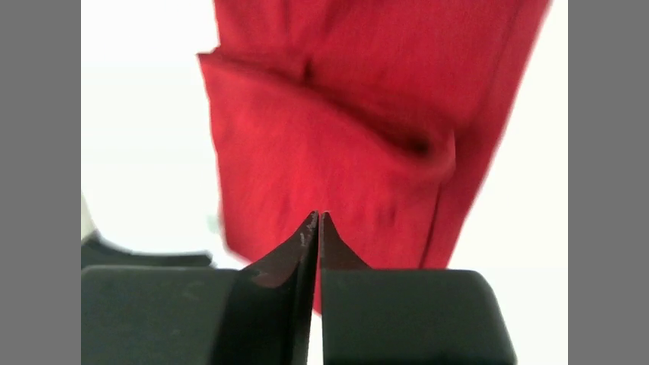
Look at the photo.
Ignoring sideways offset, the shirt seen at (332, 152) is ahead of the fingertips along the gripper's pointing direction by 8.7 centimeters.
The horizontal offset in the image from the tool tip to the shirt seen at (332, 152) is 0.6 centimeters to the right.
